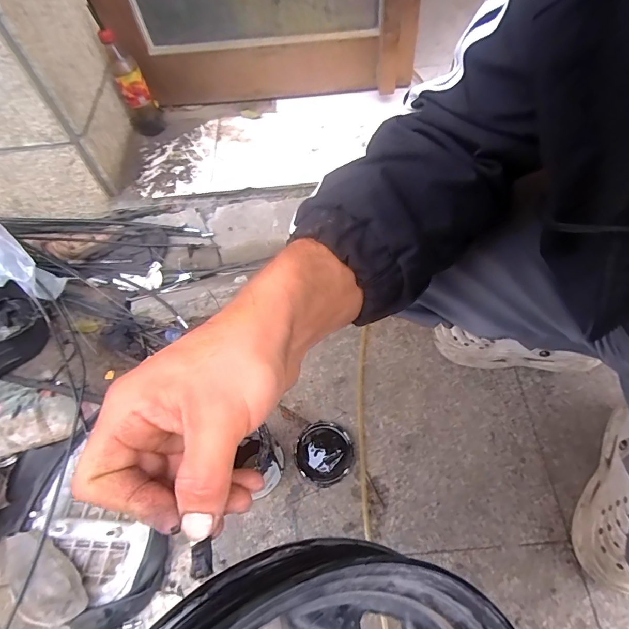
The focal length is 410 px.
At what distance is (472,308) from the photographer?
17.71 inches

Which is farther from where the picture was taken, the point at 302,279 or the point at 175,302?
the point at 175,302

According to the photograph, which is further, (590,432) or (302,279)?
(590,432)

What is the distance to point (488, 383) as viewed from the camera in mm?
703

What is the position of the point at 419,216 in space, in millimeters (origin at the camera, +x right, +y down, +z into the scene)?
(77, -71, 292)

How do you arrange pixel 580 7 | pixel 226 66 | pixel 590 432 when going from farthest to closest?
pixel 226 66 → pixel 590 432 → pixel 580 7

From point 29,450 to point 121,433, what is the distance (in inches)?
25.50

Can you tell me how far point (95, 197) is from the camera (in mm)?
881

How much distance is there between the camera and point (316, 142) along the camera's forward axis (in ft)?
3.13

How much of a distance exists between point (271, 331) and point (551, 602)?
0.61 m

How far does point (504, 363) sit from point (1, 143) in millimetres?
987

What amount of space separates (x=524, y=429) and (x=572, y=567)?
7.73 inches

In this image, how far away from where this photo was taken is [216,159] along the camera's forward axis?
0.94 metres

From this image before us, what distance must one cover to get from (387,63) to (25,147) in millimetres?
756

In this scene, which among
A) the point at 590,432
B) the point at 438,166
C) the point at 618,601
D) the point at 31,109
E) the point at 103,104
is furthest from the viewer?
the point at 103,104

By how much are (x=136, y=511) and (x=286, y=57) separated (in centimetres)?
105.1

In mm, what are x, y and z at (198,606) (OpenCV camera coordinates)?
(-56, 141, 197)

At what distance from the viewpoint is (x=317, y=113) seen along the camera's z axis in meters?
1.01

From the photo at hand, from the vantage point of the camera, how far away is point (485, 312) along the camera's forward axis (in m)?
0.45

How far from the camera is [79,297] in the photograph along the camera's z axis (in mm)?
833

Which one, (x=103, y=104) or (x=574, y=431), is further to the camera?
(x=103, y=104)

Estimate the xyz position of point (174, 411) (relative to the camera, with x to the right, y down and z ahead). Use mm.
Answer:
(-68, 48, 201)

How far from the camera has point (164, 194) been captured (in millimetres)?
895
